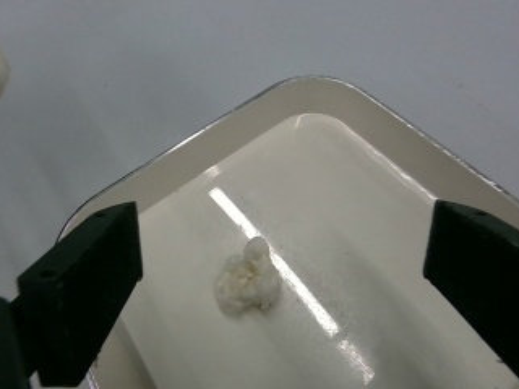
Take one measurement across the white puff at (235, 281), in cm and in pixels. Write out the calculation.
Physical span ≈ 2.3 cm
Endpoints: (215, 290), (274, 267)
Apparent span = √((274 - 215)² + (290 - 267)²) = 63 px
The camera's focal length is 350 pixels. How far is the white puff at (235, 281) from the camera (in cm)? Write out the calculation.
Distance from the camera = focal length · physical span / apparent span = 350 · 2.3 / 63 = 12.8 cm
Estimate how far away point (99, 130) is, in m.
0.189
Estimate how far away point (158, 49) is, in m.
0.220
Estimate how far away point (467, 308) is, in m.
0.078
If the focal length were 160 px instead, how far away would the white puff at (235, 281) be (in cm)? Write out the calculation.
Distance from the camera = focal length · physical span / apparent span = 160 · 2.3 / 63 = 5.8 cm
